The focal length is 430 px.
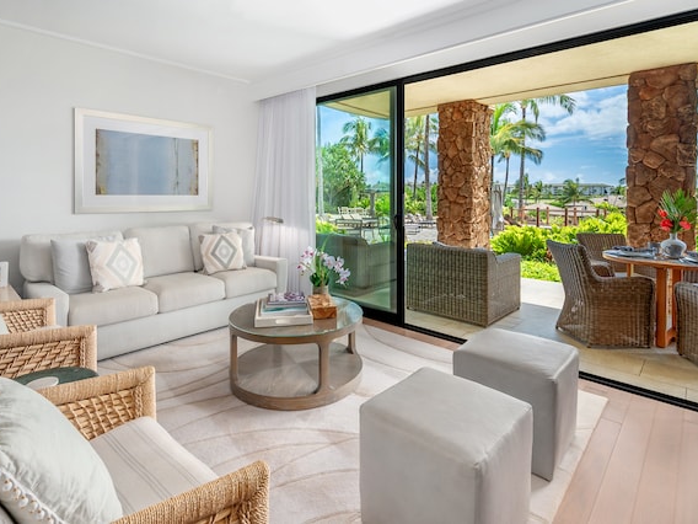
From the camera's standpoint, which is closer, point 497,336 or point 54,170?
point 497,336

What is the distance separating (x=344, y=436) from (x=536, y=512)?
95 centimetres

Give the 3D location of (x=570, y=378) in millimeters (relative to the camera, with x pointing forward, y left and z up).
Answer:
(1985, -1033, -541)

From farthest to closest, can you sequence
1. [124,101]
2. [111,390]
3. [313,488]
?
[124,101] > [313,488] > [111,390]

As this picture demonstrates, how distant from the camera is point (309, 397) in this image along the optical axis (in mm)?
2527

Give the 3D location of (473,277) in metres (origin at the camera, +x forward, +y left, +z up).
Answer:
(4.10, -1.20, -0.15)

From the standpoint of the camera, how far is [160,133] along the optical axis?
14.0 feet

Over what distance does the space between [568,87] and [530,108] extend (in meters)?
3.69

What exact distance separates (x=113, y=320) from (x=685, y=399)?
3870mm

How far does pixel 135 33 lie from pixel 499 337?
359 cm

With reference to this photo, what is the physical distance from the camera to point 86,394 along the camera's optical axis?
1459mm

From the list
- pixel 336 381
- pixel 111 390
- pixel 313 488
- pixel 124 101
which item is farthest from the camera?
pixel 124 101

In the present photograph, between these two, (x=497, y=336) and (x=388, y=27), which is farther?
(x=388, y=27)

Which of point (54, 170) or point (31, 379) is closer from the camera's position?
point (31, 379)

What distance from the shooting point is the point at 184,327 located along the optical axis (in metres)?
3.67

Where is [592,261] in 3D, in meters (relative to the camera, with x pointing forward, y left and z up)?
(4.52, -2.59, 0.01)

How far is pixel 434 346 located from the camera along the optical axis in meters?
3.60

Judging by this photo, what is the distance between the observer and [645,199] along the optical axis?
4.78 metres

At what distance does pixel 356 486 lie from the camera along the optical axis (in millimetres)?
1871

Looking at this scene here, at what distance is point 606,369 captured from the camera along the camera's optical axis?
309 cm

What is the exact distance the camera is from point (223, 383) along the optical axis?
9.49ft

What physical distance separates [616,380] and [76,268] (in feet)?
13.2

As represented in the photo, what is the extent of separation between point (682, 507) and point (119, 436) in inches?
85.0
